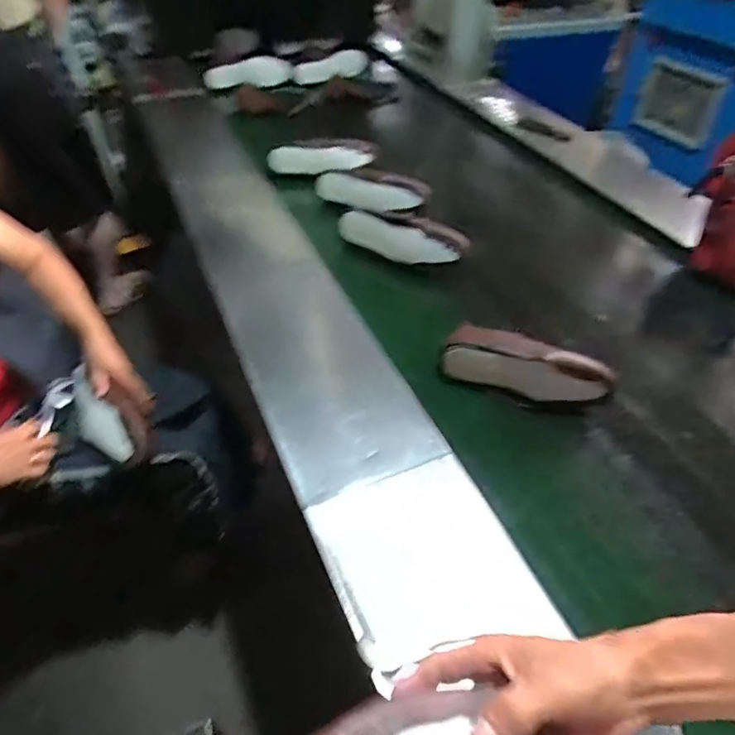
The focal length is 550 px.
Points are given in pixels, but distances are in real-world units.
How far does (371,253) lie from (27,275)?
650mm

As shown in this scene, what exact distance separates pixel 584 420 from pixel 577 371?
9.8cm

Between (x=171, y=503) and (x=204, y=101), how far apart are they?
1203mm

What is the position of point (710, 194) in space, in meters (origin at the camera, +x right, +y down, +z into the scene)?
(0.729, -0.368, 1.172)

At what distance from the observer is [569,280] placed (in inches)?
54.93

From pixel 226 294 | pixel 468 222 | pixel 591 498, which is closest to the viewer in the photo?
pixel 591 498

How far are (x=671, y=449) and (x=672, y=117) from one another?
1.938 metres

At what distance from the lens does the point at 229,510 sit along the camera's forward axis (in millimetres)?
1048

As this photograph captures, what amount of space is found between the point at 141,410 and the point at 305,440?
15.34 inches

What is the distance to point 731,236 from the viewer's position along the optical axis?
109.6cm

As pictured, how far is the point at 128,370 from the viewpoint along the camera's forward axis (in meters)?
1.025

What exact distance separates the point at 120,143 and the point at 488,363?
1943mm

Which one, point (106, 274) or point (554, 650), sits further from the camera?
point (106, 274)

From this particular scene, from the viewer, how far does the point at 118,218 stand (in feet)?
6.793

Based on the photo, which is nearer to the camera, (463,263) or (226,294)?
(226,294)

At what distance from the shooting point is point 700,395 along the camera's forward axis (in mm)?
957

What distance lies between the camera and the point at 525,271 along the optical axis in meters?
1.467

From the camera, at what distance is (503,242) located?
4.531ft

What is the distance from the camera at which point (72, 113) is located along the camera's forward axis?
1.667 metres

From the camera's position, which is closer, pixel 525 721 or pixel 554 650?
pixel 525 721

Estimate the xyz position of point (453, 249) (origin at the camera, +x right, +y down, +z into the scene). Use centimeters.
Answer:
(17.1, -23.3, 109.0)

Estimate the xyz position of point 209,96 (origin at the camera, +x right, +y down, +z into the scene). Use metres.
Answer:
(-0.464, -0.798, 1.623)

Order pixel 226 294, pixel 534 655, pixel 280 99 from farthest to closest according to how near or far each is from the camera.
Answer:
1. pixel 280 99
2. pixel 226 294
3. pixel 534 655
